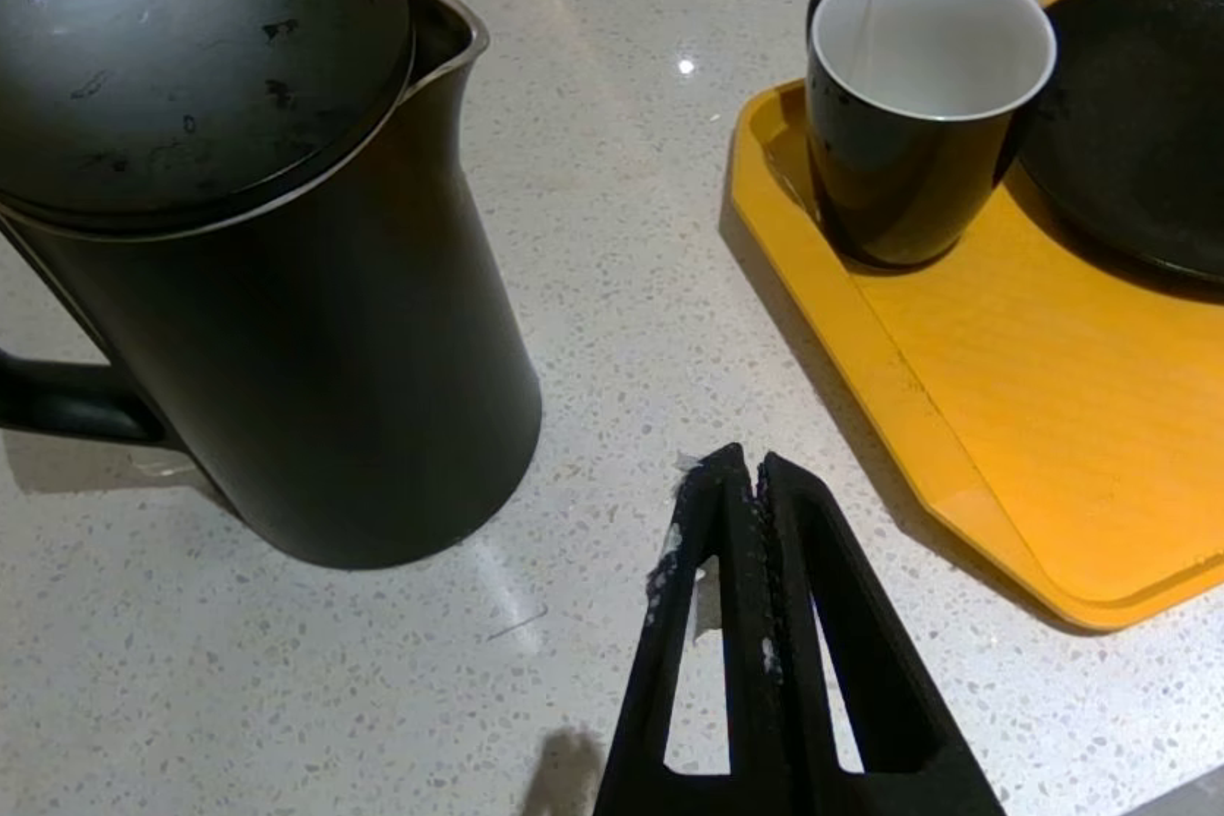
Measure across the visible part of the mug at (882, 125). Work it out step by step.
Actual size ≈ 7.8 cm
Edges: (808, 125), (1012, 125)
Size in pixels = 1012 - 808 = 204 px
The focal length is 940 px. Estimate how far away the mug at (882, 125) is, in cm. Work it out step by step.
Depth = focal length * actual size / size in pixels = 940 * 7.8 / 204 = 35.9 cm
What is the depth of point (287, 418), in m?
0.285
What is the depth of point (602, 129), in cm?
47.1
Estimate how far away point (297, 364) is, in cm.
26.6
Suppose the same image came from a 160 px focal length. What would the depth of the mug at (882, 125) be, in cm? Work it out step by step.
Depth = focal length * actual size / size in pixels = 160 * 7.8 / 204 = 6.1 cm
